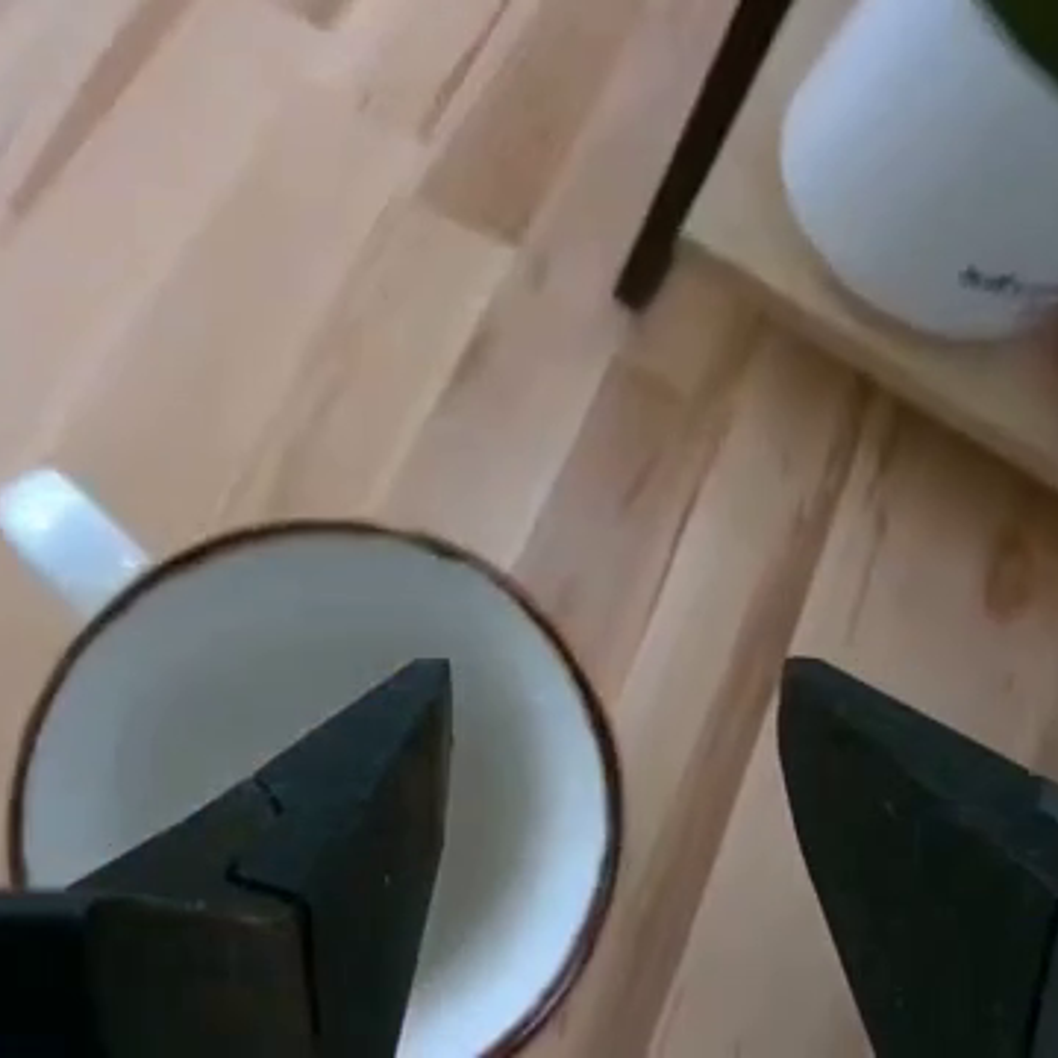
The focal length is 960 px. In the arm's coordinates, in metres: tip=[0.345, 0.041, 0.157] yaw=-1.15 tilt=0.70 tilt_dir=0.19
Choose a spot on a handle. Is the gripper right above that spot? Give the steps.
Handle: pixel (74, 545)
Spot straight below the gripper: (542, 752)
Gap right in the picture ≈ -0.081 m
Gap up in the picture ≈ 0.035 m
Picture right, in the arm's axes = (cos(yaw), sin(yaw)) = (cos(-1.15), sin(-1.15)) = (0.408, -0.913)
Picture up, in the arm's axes = (-sin(yaw), cos(yaw)) = (0.913, 0.408)
Move = gap right × picture right + gap up × picture up = -0.081 × (0.408, -0.913) + 0.035 × (0.913, 0.408) = (-0.001, 0.088) m
Target = tip + move = (0.345, 0.041) + (-0.001, 0.088) = (0.344, 0.129) m
Distance to move = √((-0.001)² + 0.088²) = 0.088 m
Lined up (within 0.02 m)? 0.088 ≥ 0.02, so no
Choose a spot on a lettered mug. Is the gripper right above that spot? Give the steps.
Lettered mug: pixel (1015, 130)
Spot straight below the gripper: (542, 752)
Gap right in the picture ≈ 0.103 m
Gap up in the picture ≈ 0.132 m
Picture right, in the arm's axes = (cos(yaw), sin(yaw)) = (cos(-1.15), sin(-1.15)) = (0.408, -0.913)
Picture up, in the arm's axes = (-sin(yaw), cos(yaw)) = (0.913, 0.408)
Move = gap right × picture right + gap up × picture up = 0.103 × (0.408, -0.913) + 0.132 × (0.913, 0.408) = (0.163, -0.040) m
Target = tip + move = (0.345, 0.041) + (0.163, -0.040) = (0.508, 0.001) m
Distance to move = √(0.163² + (-0.040)²) = 0.168 m
Lined up (within 0.02 m)? 0.168 ≥ 0.02, so no
